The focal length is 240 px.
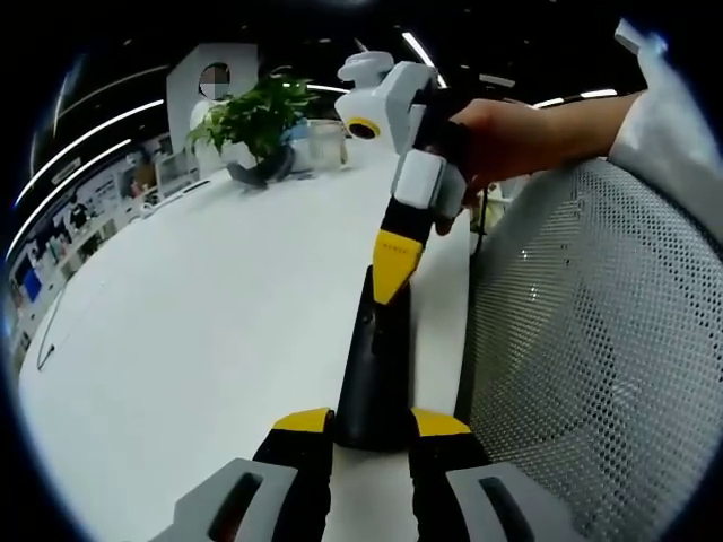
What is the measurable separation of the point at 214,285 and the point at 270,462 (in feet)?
0.735

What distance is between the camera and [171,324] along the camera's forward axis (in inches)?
6.94

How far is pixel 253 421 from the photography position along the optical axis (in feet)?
0.392

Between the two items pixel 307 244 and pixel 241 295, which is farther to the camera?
pixel 307 244

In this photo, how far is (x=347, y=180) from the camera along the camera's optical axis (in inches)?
19.23

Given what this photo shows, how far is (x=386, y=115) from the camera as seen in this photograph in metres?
0.135

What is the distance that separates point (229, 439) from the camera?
0.107 metres

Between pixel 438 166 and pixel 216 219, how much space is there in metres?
0.429

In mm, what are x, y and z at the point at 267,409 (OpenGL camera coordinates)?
(-68, -76, -127)

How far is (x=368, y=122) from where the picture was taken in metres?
0.150

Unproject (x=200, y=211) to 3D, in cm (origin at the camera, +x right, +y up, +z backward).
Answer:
(-40.4, 18.1, -42.7)

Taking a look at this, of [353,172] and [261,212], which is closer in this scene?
[261,212]

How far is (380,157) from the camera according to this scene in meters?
0.709

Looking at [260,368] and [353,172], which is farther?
[353,172]

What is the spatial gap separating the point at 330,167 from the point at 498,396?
603 millimetres

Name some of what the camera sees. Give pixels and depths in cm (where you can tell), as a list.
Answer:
- thin cable [42,361]
- long black remote [374,372]: 13.0 cm
- potted plant [261,113]: 42.6 cm
- glass jar [327,140]
- white table [203,316]: 18.6 cm

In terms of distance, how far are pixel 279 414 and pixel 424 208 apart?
5.91 inches

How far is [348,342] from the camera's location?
0.169m
